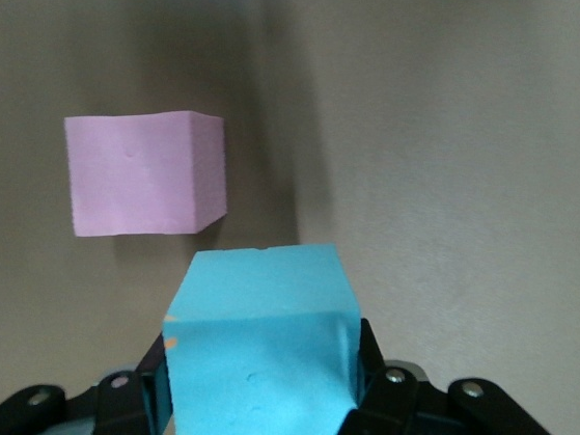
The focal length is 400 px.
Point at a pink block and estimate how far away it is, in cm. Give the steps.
Location: (144, 173)
Edge pixels: (143, 114), (150, 234)
Span in the image = sqrt((150 - 143)^2 + (234 - 114)^2) = 120 px
True span: about 5.6 cm
Distance from the camera = focal length * true span / span in the image = 400 * 5.6 / 120 = 18.7 cm
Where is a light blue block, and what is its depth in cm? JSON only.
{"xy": [261, 335], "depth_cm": 11.7}
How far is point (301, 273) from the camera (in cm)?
14.4
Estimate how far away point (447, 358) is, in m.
0.250
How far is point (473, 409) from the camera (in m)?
0.096
